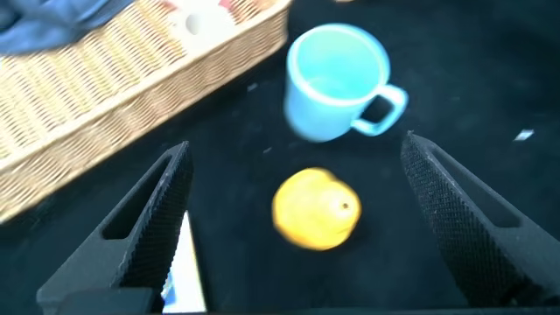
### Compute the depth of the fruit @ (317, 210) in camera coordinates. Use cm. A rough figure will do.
22 cm

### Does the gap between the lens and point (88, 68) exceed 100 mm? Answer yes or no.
yes

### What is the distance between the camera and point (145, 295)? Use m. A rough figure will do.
0.06 m

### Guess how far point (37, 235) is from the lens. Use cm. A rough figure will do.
26 cm

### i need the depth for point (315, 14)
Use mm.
374 mm

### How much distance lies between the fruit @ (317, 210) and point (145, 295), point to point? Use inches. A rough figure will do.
7 in

